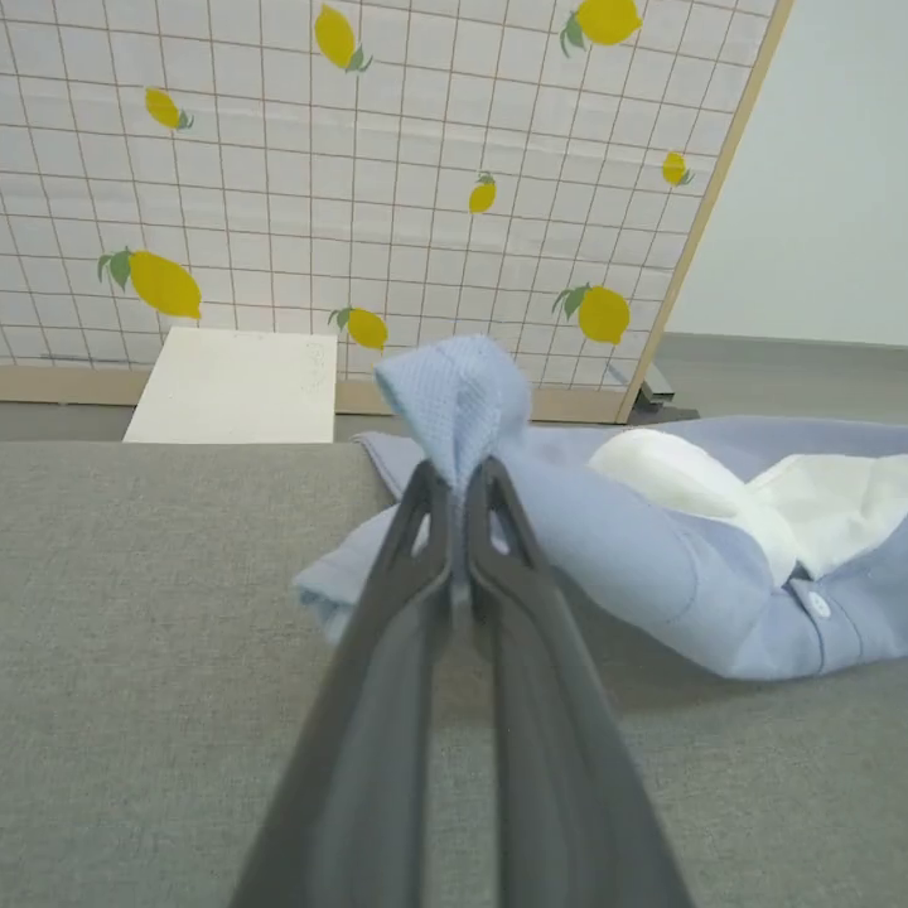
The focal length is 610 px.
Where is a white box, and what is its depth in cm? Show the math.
Pixel: (233, 384)
Edges: (147, 383), (334, 393)
Size in the image = sqrt((334 - 147)^2 + (393 - 383)^2) = 187 px
Actual size ≈ 22.1 cm
Distance = focal length * actual size / size in the image = 610 * 22.1 / 187 = 72.1 cm
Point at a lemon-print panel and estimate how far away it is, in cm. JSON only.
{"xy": [202, 191], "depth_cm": 70.1}
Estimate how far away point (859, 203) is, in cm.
101.2
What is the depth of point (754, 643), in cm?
23.4
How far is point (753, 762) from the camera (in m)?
0.24
